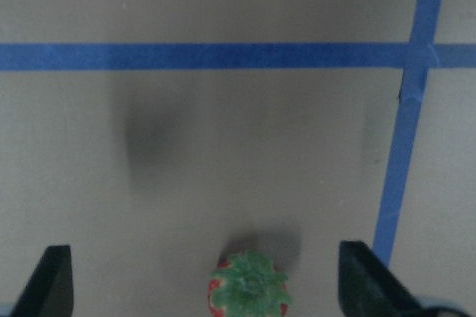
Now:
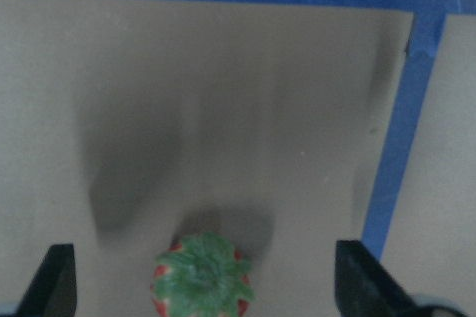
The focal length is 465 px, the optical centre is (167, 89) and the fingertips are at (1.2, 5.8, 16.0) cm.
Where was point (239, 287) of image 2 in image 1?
[280, 293]
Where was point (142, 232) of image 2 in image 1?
[195, 253]
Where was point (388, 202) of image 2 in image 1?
[392, 218]
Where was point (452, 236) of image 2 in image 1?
[446, 244]
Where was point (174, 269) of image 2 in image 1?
[228, 282]
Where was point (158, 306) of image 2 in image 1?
[216, 312]
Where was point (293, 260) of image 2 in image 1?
[318, 270]
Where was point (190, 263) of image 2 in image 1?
[240, 276]
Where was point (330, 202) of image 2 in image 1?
[346, 220]
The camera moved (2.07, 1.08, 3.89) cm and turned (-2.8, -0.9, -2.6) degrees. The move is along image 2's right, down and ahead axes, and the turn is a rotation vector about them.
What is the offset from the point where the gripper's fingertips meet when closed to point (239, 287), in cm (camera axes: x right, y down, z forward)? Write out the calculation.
In image 1: (280, 293)
Lens distortion: small
With the camera's turn undone = (280, 293) rotated by (2.8, 0.9, 2.6) degrees = (277, 272)
Shift in x = 277 - 239 = 38 px
Pixels from centre = 277 - 167 = 110 px
Depth = (focal length * move right - pixels from centre * move ahead) / shift = (465 * 2.07 - 110 * 3.89) / 38 = (962.55 - 427.9) / 38 = 534.65 / 38 = 14.1 cm
Right of the camera = (x - centre x) * depth / focal length = (239 - 167) * 14.1 / 465 = 2.2 cm
Down from the camera = (y - centre y) * depth / focal length = (287 - 89) * 14.1 / 465 = 6.0 cm
Offset = (right, down, depth) - fingertips = (2.2, 6.0, 14.1) - (1.2, 5.8, 16.0) = (1.0, 0.2, -1.9) cm
Between the fingers? yes
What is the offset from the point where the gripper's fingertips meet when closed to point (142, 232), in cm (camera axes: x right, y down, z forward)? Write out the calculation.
In image 1: (195, 253)
Lens distortion: small
With the camera's turn undone = (195, 253) rotated by (2.8, 0.9, 2.6) degrees = (195, 229)
Shift in x = 195 - 142 = 53 px
Pixels from centre = 195 - 167 = 28 px
Depth = (focal length * move right - pixels from centre * move ahead) / shift = (465 * 2.07 - 28 * 3.89) / 53 = (962.55 - 108.92) / 53 = 853.63 / 53 = 16.1 cm
Right of the camera = (x - centre x) * depth / focal length = (142 - 167) * 16.1 / 465 = -0.9 cm
Down from the camera = (y - centre y) * depth / focal length = (232 - 89) * 16.1 / 465 = 5.0 cm
Offset = (right, down, depth) - fingertips = (-0.9, 5.0, 16.1) - (1.2, 5.8, 16.0) = (-2.1, -0.8, 0.1) cm
Between the fingers? maybe
